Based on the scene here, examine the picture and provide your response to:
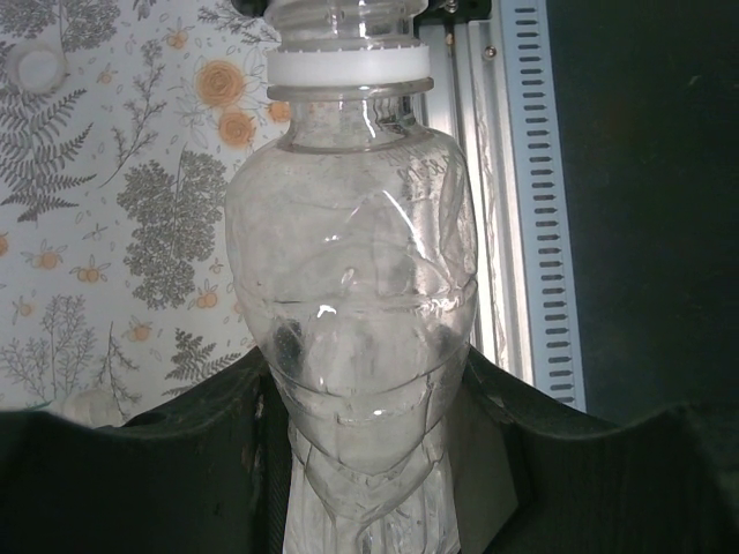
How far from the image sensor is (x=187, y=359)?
35.6 centimetres

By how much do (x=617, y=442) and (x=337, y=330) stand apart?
0.05 metres

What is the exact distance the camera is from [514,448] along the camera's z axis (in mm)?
65

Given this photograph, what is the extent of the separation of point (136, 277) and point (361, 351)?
1.089 ft

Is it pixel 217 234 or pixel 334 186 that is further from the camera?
pixel 217 234

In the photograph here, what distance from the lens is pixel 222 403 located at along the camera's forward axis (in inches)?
3.32

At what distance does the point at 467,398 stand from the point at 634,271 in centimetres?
34.2

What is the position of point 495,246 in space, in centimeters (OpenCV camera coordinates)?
(10.7, -2.6, 37.0)

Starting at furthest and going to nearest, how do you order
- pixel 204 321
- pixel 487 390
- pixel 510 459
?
pixel 204 321
pixel 487 390
pixel 510 459

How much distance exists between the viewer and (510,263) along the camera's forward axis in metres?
0.37

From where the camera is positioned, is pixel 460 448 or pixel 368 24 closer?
pixel 368 24

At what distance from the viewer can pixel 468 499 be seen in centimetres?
9.8

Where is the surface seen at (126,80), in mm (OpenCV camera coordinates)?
(-198, -164, 371)

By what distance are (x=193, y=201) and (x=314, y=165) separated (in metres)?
0.31

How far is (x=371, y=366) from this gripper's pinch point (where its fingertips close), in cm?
6.7

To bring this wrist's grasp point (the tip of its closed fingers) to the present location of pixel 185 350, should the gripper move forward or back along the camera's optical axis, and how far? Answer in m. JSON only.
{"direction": "forward", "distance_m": 0.207}

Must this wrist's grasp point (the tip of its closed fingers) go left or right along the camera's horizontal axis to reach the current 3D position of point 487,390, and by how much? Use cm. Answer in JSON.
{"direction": "right", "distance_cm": 2.3}

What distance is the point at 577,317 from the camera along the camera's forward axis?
0.37 m

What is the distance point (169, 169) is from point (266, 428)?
32.7 centimetres

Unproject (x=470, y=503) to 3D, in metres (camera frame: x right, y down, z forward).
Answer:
(0.022, 0.048, 0.096)

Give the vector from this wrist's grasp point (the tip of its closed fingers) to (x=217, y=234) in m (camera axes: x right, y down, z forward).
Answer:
(-0.120, -0.054, 0.215)

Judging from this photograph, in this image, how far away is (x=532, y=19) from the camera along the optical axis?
38.6 cm

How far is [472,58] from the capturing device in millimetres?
380

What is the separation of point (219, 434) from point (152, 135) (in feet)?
1.20

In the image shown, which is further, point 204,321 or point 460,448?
point 204,321

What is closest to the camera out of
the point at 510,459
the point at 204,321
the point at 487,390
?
the point at 510,459

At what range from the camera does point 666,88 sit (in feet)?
1.26
